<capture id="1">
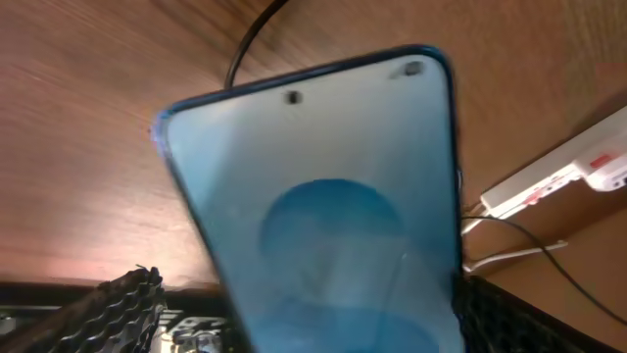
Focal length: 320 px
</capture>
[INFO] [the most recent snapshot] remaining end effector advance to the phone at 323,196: 1 cm
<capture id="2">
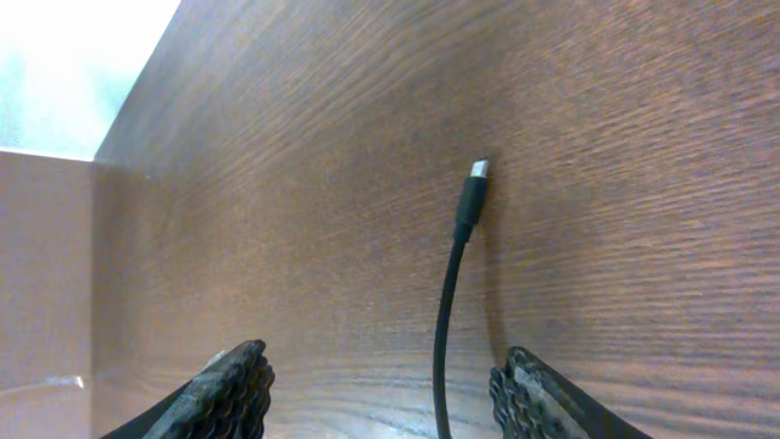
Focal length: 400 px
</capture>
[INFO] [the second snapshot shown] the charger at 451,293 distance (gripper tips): 7 cm
